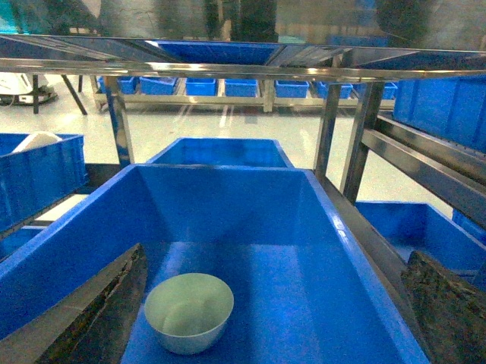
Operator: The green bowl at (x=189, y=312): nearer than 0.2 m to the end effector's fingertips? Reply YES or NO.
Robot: NO
